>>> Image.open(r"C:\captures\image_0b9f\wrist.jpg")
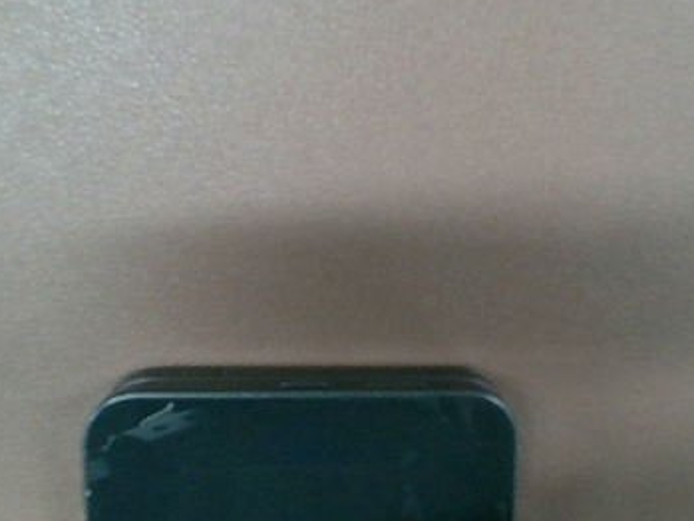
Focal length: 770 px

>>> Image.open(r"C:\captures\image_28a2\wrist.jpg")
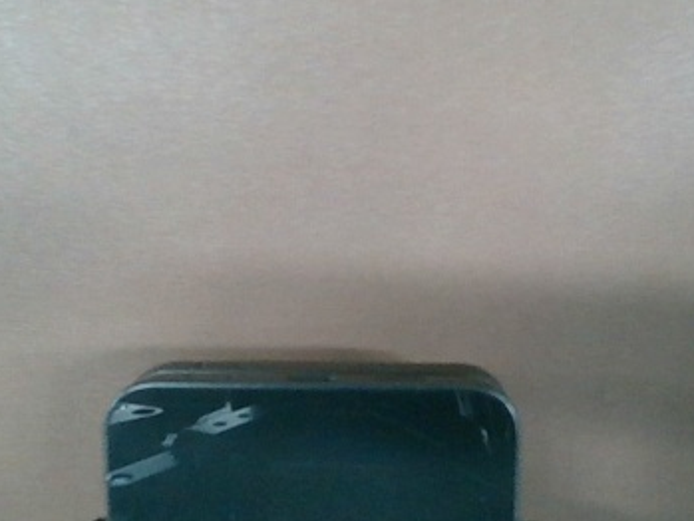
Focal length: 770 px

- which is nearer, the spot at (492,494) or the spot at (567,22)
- The spot at (492,494).
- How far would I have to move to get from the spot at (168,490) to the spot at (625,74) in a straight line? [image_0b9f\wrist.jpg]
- Approximately 4.3 inches.
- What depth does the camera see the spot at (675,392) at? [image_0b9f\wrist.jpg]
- Approximately 5.7 inches.
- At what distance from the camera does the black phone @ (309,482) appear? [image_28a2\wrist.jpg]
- Approximately 5.4 inches.
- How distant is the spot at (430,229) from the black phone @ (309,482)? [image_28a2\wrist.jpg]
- Approximately 2.4 inches.
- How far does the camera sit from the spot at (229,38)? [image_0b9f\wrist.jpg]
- Approximately 5.3 inches.
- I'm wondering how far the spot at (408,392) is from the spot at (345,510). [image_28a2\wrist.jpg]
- Approximately 0.9 inches.
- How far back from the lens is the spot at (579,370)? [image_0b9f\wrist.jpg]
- Approximately 5.6 inches.
